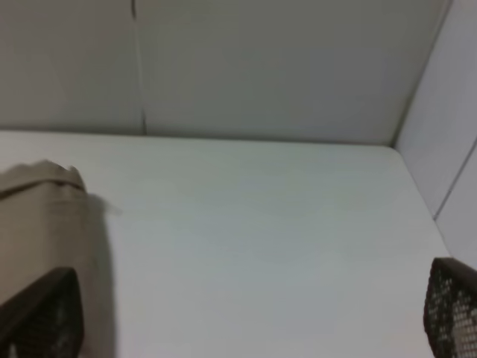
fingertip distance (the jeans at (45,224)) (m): 0.414
